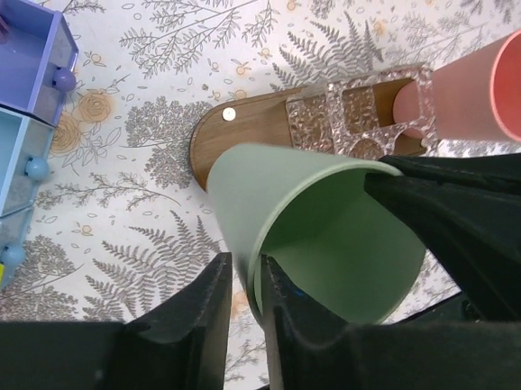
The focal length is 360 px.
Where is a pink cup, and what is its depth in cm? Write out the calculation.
Position in the image: (489, 92)
Endpoints: (488, 45), (488, 140)
Apparent size = 140 - 45 = 95 px
Actual size ~ 7.3 cm
Distance = focal length * actual size / apparent size = 360 * 7.3 / 95 = 27.7 cm
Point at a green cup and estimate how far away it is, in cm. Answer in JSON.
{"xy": [287, 200], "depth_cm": 12.4}
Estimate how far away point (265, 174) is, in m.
0.158
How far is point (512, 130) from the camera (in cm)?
31.0
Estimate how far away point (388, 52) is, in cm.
40.6
